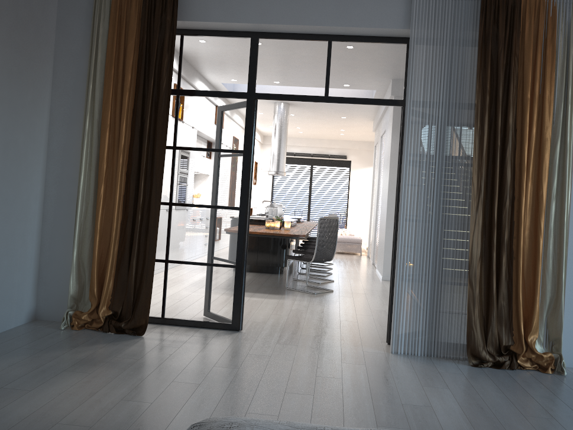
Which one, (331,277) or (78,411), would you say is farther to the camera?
(331,277)

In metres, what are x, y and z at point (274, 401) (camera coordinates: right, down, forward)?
(-0.07, 1.10, 3.14)

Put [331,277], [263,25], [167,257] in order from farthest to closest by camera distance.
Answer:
[331,277] > [167,257] > [263,25]

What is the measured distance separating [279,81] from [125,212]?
5.82 feet

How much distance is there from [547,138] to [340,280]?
15.4 feet

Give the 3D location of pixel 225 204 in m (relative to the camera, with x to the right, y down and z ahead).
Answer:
(-0.56, -0.09, 4.74)

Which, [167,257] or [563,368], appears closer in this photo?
[563,368]

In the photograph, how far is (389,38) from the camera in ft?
15.0

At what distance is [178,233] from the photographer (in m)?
4.79

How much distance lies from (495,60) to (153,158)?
293cm

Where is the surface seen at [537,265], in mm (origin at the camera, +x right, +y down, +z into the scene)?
(1979, 395, 4127)

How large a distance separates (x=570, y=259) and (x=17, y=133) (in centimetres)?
459

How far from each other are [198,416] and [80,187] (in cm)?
248

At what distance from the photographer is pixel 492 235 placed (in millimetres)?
4149

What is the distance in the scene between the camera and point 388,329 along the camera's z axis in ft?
15.2

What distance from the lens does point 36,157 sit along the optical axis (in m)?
4.51

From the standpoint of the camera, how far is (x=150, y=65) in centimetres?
443

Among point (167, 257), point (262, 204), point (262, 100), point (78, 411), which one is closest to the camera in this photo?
point (78, 411)

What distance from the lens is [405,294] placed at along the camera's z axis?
4335 millimetres

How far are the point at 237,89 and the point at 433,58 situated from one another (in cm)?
172

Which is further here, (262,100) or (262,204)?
(262,204)

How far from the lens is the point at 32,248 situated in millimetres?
4563

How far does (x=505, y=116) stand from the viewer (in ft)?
13.8
